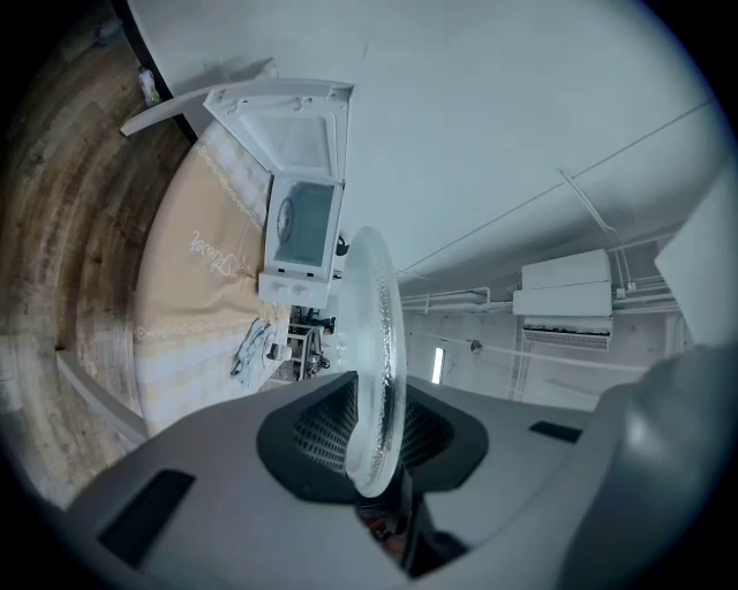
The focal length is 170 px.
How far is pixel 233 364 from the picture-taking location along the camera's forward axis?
41.3cm

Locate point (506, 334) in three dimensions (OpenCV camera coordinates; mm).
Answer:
(2071, 642, 2192)

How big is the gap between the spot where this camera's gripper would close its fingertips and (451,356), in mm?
3911

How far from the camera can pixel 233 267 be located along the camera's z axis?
38.2cm

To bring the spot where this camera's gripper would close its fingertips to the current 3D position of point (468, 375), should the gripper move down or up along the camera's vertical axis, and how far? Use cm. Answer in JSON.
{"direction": "down", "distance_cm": 148.4}

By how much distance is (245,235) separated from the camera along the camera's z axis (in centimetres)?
40.8

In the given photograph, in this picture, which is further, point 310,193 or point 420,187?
point 420,187

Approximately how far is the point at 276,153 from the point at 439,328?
4310 millimetres

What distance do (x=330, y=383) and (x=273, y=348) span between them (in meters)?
0.775

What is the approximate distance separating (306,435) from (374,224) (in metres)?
1.644

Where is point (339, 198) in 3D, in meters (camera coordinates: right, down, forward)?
(-0.094, -0.296, 0.508)

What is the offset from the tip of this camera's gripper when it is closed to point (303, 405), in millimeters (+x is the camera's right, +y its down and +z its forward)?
(-36, -5, -45)

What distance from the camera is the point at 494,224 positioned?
1180mm

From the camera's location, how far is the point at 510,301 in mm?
1613

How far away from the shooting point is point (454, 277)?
2.926 metres

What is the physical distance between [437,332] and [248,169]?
173.52 inches

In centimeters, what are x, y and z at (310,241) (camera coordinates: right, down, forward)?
(-23.4, -20.4, 66.0)

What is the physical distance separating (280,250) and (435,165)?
0.878 meters

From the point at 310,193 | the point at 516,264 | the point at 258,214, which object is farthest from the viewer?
the point at 516,264

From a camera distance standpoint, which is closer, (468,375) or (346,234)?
(346,234)

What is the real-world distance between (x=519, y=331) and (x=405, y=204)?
7.252ft

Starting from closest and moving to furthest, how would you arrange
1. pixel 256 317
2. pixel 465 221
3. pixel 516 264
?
pixel 256 317 → pixel 465 221 → pixel 516 264

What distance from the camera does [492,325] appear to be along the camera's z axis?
8.240 ft

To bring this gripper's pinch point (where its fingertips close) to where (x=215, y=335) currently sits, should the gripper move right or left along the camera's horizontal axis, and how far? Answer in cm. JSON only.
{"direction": "left", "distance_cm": 37.2}

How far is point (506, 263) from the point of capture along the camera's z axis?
189.5 cm

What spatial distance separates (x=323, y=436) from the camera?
0.071 metres
